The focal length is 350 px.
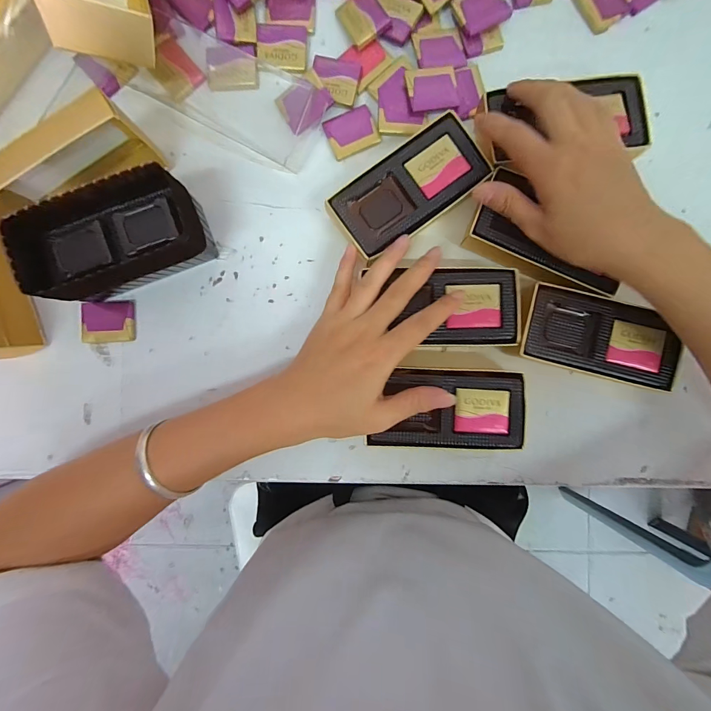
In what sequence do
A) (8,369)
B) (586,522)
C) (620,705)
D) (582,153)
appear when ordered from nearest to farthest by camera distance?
(620,705) → (582,153) → (8,369) → (586,522)

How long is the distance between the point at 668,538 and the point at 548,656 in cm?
109.3

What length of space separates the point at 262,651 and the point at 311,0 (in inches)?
18.29

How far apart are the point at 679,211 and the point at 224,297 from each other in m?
0.378

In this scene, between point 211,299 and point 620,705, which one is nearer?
point 620,705

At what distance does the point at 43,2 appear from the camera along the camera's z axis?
20.3 cm

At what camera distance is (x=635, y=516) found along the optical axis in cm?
99.5

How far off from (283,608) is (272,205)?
294mm

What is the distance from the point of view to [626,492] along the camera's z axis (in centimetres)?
100.3

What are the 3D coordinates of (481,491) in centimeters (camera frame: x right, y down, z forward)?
(14.6, 15.4, 40.4)

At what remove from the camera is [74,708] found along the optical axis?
0.182 metres

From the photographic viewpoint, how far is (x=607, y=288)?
246mm

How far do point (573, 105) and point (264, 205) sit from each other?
9.00 inches

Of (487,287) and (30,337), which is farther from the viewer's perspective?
(30,337)

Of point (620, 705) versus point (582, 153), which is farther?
point (582, 153)

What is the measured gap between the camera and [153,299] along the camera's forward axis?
0.962 feet

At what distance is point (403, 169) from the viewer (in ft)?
0.827

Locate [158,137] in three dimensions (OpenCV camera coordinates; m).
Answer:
(-0.160, -0.179, 0.289)

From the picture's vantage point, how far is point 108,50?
0.768 feet

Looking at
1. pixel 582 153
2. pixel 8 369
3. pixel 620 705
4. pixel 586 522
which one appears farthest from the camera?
pixel 586 522

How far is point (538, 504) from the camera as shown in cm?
107.8

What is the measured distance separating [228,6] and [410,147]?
18.7 centimetres

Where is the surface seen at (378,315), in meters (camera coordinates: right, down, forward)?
(0.016, -0.027, 0.235)
